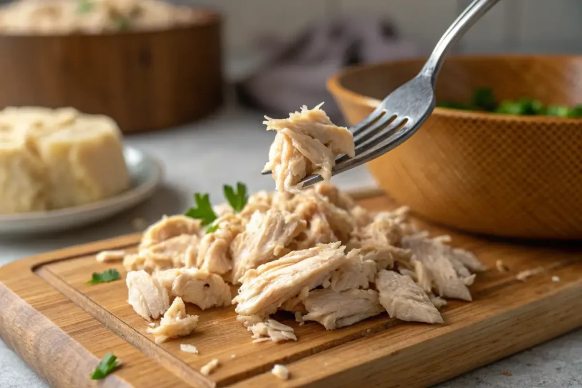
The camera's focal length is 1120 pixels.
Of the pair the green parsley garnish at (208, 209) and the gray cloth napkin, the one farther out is the gray cloth napkin.
